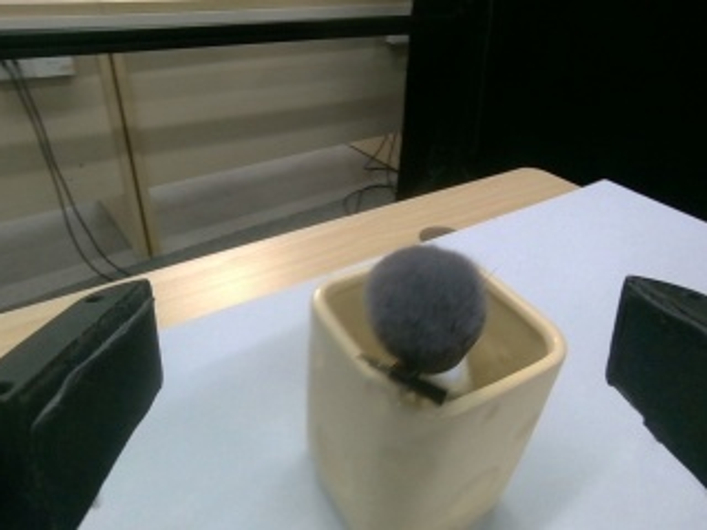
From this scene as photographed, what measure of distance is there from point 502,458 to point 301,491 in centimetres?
10.2

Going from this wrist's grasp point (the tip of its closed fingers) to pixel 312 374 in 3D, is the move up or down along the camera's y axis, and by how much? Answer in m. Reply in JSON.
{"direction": "down", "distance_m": 0.040}

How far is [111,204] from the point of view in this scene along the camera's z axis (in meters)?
1.393

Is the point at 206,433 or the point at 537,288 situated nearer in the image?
the point at 206,433

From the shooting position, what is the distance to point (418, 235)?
19.26 inches

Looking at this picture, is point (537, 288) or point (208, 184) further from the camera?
point (208, 184)

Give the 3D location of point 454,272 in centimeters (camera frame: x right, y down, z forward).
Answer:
(2.6, 0.2, 12.7)

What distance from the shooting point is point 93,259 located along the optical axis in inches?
55.04

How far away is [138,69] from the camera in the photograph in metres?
1.201

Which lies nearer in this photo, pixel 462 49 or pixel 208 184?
pixel 462 49

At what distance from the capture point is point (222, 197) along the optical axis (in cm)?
167.1

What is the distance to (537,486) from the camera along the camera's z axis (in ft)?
0.825

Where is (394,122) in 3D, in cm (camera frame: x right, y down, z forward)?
(15.5, -54.7, 184.7)

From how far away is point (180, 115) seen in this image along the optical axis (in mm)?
1323

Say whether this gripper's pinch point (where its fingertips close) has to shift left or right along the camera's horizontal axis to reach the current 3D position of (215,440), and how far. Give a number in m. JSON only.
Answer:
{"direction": "left", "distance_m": 0.081}

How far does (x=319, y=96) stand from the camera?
1.574m

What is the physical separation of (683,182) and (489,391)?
3.255 ft

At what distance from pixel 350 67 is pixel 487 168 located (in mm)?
571

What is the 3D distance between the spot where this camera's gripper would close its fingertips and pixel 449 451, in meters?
0.080

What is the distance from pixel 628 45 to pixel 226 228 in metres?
1.270

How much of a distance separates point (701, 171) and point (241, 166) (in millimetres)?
1190

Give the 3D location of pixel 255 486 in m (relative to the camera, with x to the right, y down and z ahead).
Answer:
(-0.049, 0.111, 0.237)

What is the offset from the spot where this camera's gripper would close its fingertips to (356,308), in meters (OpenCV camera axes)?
(-0.004, 0.012, 0.104)

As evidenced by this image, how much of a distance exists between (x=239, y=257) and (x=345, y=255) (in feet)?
0.321

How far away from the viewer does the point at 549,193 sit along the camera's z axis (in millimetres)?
593

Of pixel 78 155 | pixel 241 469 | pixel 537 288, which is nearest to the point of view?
pixel 241 469

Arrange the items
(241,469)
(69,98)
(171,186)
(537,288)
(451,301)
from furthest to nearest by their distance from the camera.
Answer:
(171,186), (69,98), (537,288), (241,469), (451,301)
